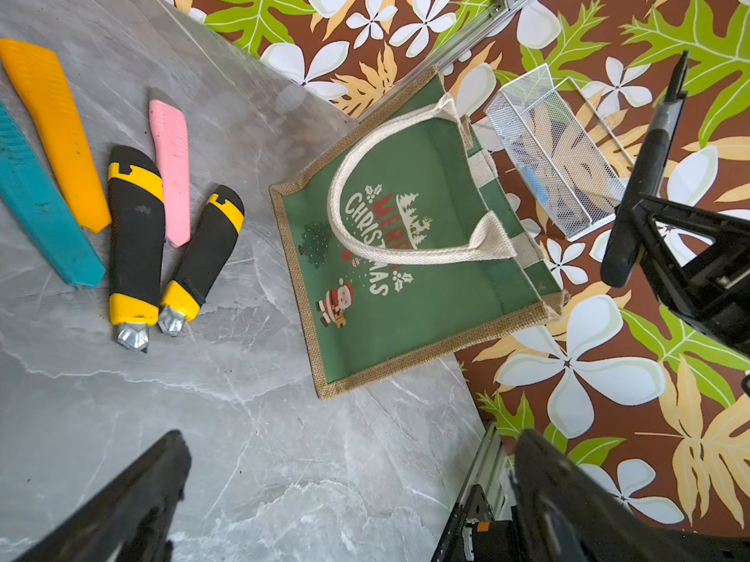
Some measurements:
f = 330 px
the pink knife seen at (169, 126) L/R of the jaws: left
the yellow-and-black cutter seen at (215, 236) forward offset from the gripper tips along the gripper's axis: 0.225 m
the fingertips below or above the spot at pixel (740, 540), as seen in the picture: above
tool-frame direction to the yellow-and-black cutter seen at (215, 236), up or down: down
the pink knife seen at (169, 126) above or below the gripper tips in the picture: above
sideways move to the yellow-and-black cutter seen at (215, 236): left by 0.125 m
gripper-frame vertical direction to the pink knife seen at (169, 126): up
